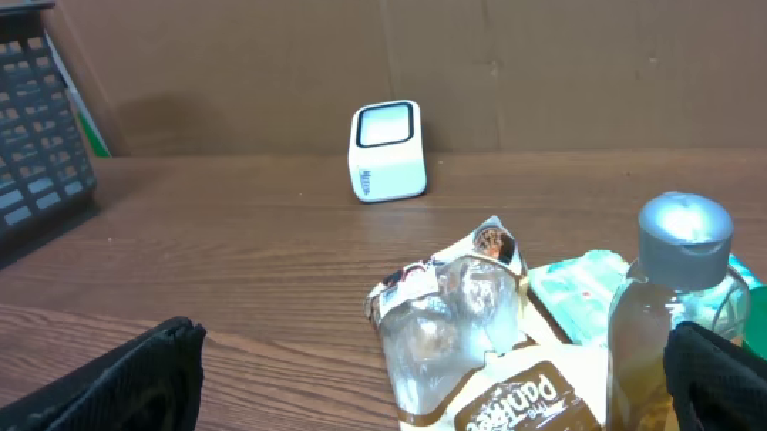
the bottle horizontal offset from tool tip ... Right by 3 in
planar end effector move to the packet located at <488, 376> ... Right by 1 in and down by 6 in
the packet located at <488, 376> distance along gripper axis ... 5 in
